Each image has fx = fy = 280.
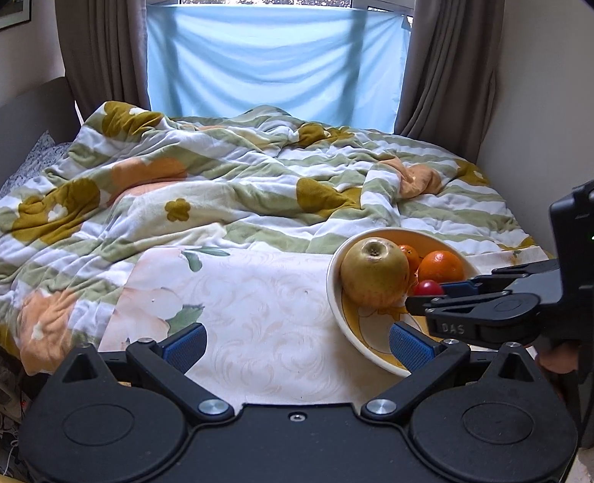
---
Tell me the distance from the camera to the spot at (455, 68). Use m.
0.991 metres.
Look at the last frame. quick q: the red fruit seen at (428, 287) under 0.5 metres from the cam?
Yep.
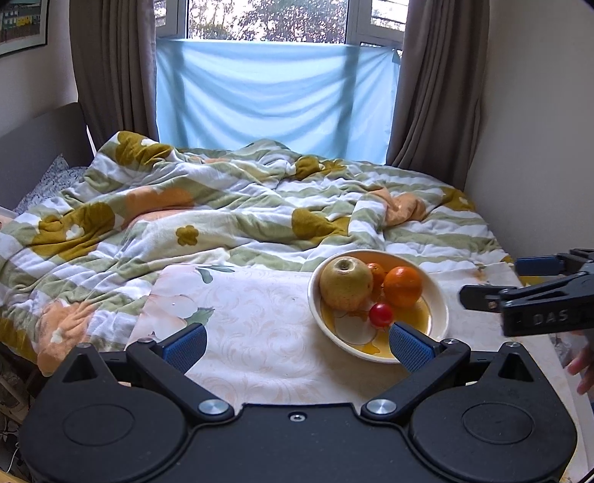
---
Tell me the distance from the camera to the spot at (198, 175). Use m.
0.874 metres.
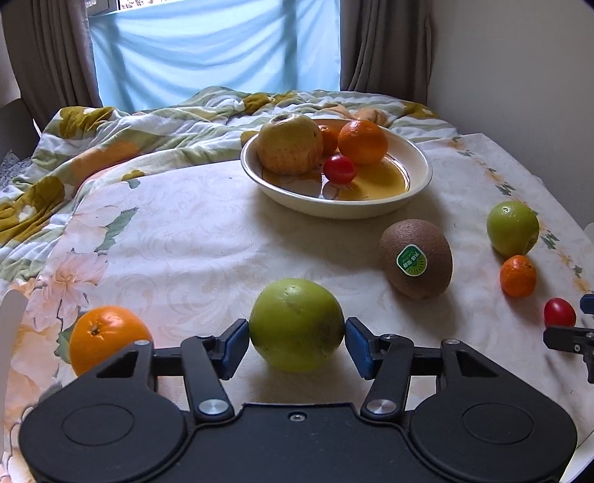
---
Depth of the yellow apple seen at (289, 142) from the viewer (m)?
0.262 metres.
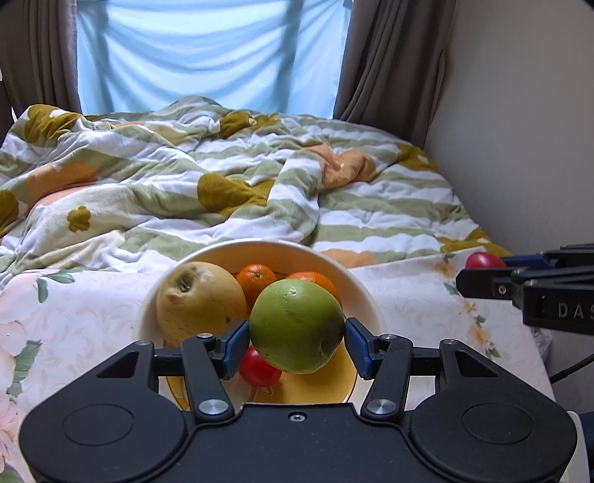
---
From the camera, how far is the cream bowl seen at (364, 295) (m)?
0.232 metres.
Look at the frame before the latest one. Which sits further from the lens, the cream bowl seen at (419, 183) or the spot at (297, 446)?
The cream bowl seen at (419, 183).
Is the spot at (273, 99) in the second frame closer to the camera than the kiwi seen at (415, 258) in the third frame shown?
Nope.
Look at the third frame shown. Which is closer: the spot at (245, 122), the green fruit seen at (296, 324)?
The green fruit seen at (296, 324).
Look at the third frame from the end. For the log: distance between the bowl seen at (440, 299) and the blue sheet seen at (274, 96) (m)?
1.334 metres.
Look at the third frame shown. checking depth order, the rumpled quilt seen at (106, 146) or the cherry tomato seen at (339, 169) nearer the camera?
The cherry tomato.
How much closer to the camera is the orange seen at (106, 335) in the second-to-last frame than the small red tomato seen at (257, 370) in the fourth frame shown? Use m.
0.059 metres.
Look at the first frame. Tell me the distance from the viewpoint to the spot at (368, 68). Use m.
1.195 metres.
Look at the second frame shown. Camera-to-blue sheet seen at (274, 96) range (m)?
1.346 metres.
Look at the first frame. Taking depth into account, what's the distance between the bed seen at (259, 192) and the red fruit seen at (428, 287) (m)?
0.529 metres.
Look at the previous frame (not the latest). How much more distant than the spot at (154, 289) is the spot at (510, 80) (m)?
0.458 metres.
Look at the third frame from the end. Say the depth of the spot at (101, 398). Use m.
0.052 metres.
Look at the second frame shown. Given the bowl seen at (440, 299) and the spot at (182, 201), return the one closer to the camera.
The bowl seen at (440, 299).
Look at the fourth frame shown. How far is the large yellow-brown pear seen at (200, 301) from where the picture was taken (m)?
0.176 metres.
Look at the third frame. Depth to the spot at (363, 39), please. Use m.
1.082 metres.
